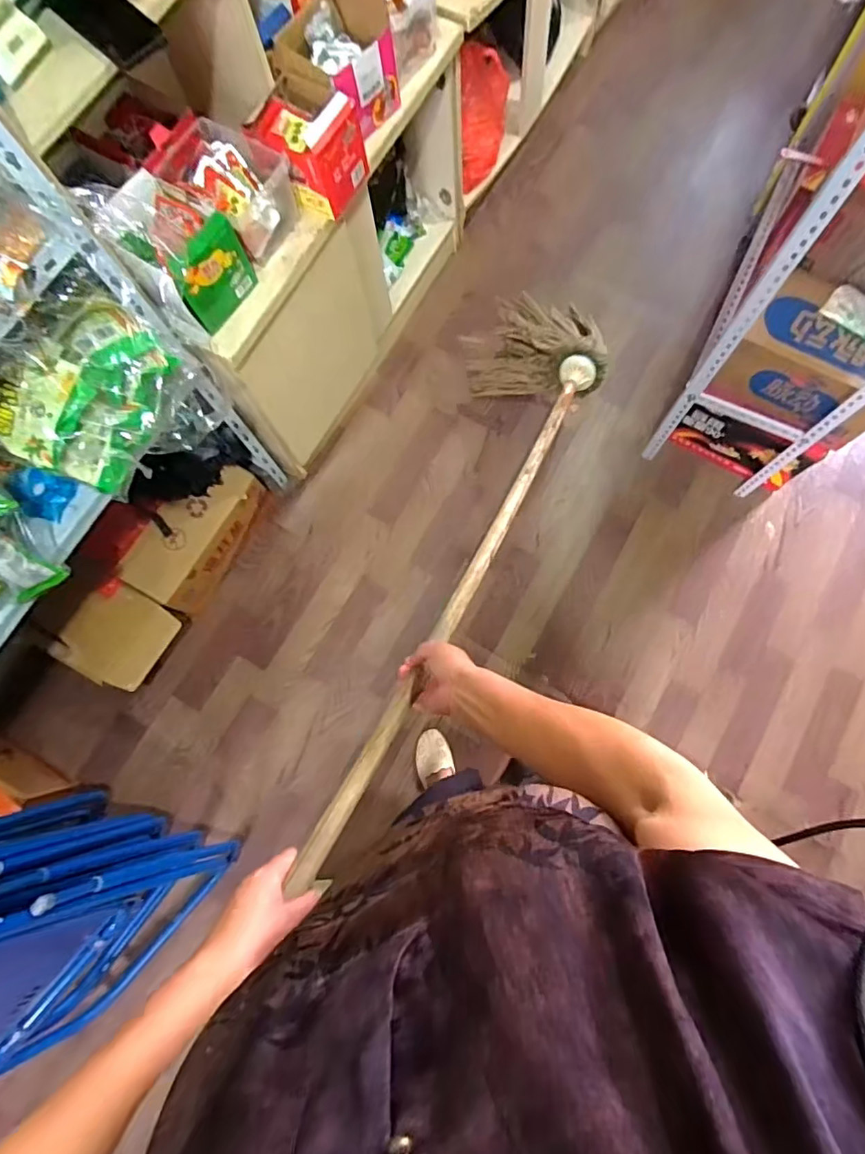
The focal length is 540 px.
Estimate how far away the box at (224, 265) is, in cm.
96.8
